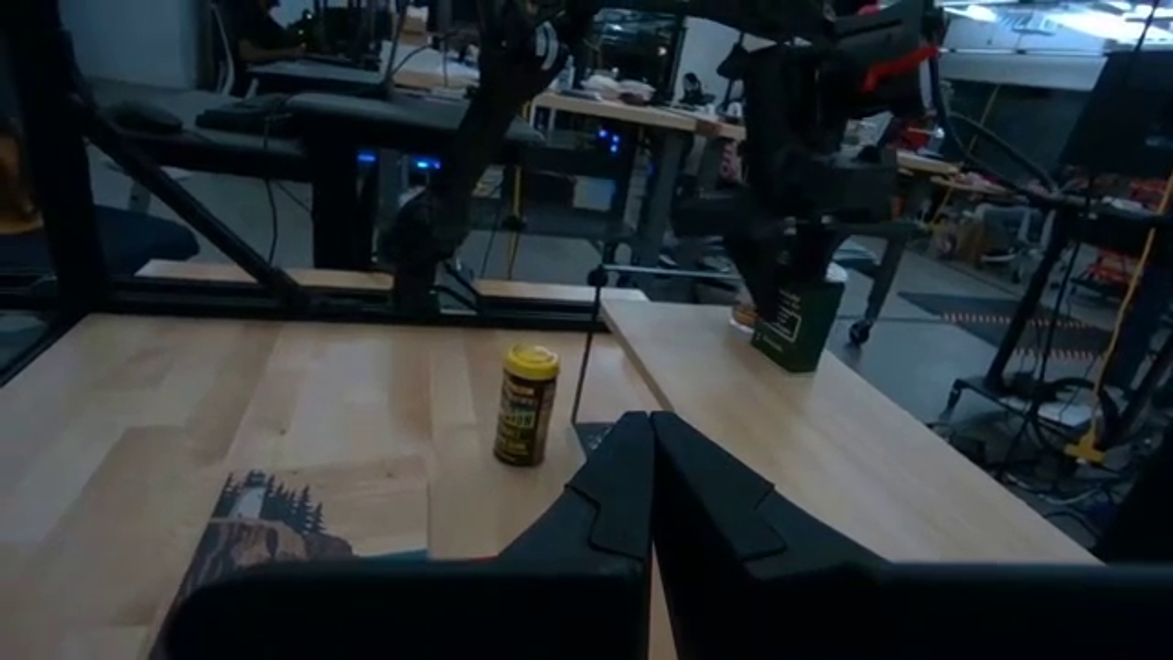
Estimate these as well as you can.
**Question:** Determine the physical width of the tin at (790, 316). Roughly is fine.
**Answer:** 4 cm

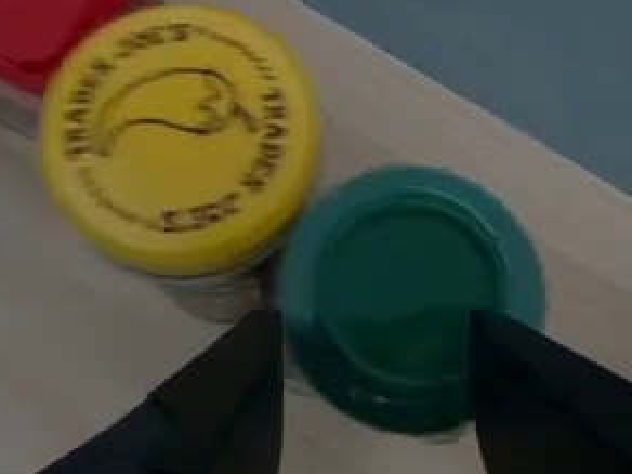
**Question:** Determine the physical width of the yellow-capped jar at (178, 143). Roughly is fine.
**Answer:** 5 cm

